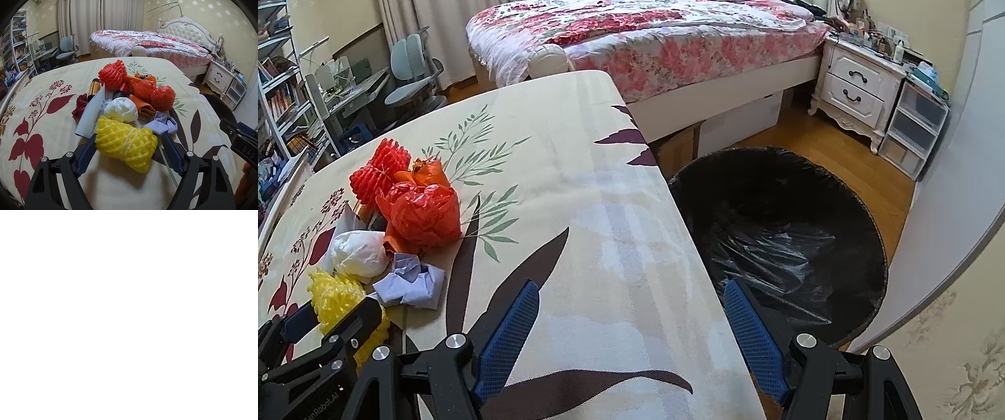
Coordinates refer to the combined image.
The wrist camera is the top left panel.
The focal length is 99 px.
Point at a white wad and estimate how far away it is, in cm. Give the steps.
Location: (121, 111)
Endpoints: (104, 109), (137, 110)
Size in pixels = √((137 - 104)² + (110 - 109)²) = 33 px
Physical size ≈ 4.5 cm
Depth = focal length × physical size / size in pixels = 99 × 4.5 / 33 = 13.5 cm
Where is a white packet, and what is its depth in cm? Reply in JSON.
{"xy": [95, 116], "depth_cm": 13.3}
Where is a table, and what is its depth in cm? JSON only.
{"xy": [62, 129], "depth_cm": 14.4}
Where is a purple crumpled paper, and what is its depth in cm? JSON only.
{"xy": [163, 124], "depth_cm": 13.8}
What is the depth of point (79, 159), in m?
0.07
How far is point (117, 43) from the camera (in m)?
0.63
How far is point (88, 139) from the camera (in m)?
0.13
